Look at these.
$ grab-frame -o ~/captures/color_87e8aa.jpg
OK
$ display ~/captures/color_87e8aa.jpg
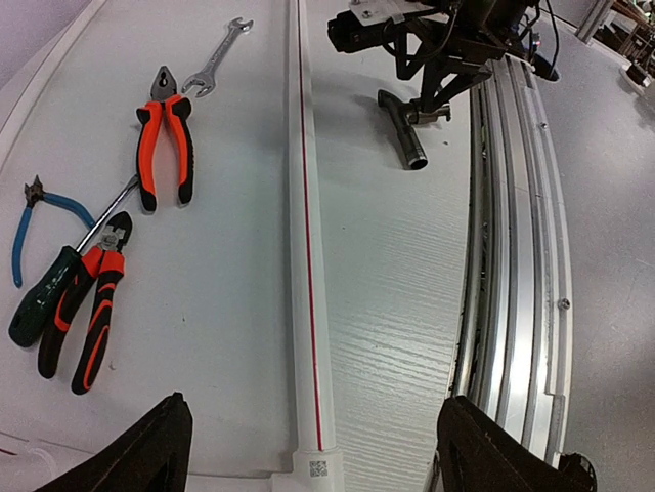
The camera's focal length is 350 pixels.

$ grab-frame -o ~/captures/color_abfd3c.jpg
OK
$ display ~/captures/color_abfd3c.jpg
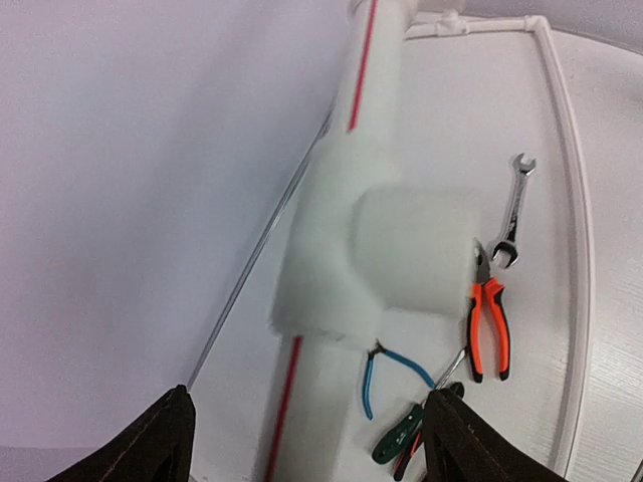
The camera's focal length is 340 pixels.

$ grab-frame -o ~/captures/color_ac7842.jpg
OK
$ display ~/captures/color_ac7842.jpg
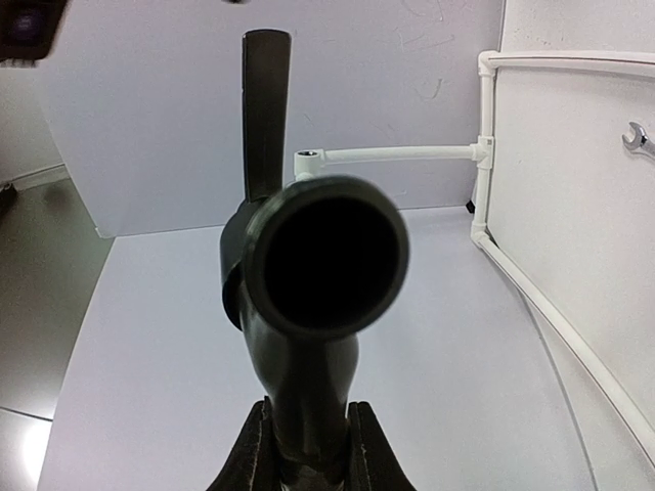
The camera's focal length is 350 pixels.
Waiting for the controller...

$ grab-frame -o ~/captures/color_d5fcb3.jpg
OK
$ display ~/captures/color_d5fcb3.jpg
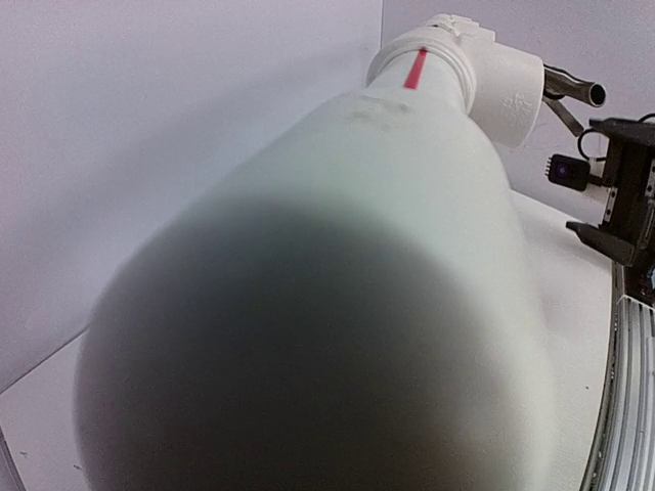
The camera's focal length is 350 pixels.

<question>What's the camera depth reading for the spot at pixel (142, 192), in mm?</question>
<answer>The depth is 497 millimeters.</answer>
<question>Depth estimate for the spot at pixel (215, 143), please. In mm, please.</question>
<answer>About 581 millimeters.</answer>
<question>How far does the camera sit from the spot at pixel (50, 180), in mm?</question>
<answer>About 365 millimeters.</answer>
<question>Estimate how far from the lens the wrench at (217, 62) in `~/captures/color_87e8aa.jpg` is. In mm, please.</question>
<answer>The camera is 392 millimeters from the wrench at (217, 62) in `~/captures/color_87e8aa.jpg`.</answer>
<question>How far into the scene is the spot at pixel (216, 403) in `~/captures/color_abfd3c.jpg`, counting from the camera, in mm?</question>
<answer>Looks like 548 millimeters.</answer>
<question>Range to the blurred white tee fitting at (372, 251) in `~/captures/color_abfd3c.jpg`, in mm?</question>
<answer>Maybe 91 millimeters.</answer>
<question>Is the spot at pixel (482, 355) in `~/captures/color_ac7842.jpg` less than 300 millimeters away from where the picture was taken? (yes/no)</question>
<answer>no</answer>
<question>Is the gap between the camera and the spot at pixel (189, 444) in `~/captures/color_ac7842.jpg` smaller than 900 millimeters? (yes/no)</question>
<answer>yes</answer>
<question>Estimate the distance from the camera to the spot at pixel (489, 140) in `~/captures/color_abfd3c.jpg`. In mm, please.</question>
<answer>The camera is 489 millimeters from the spot at pixel (489, 140) in `~/captures/color_abfd3c.jpg`.</answer>
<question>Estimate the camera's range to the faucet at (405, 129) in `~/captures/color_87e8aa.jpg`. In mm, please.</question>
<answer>Depth: 339 millimeters.</answer>
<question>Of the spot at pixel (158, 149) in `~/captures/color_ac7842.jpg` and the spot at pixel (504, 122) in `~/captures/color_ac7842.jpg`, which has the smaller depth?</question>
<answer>The spot at pixel (504, 122) in `~/captures/color_ac7842.jpg` is nearer.</answer>
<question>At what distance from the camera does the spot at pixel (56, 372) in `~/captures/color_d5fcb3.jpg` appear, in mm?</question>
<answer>400 millimeters.</answer>
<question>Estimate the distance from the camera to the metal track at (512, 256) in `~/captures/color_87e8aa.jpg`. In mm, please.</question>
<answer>The depth is 291 millimeters.</answer>
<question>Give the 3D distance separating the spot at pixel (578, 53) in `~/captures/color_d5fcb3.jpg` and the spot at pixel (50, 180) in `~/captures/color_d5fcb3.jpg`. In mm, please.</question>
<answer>1029 millimeters</answer>
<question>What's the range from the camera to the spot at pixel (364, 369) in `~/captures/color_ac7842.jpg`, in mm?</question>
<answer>I'd say 541 millimeters.</answer>
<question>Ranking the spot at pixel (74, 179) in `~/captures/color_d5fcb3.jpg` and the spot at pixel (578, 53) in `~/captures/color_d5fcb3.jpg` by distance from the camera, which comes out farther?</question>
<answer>Looks like the spot at pixel (578, 53) in `~/captures/color_d5fcb3.jpg`.</answer>
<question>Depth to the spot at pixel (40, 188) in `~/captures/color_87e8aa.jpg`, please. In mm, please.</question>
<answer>288 millimeters from the camera.</answer>
